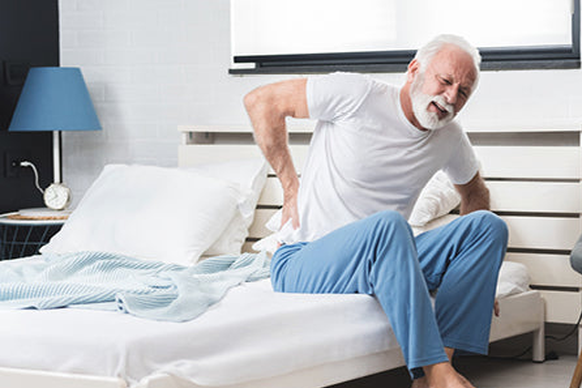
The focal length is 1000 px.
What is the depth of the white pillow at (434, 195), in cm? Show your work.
Edge pixels: (408, 221), (454, 186)
True size ≈ 20.6 cm
Size in the image = √((454 − 408)² + (221 − 186)²) = 58 px
Distance = focal length × true size ÷ size in the image = 1000 × 20.6 ÷ 58 = 355.2 cm
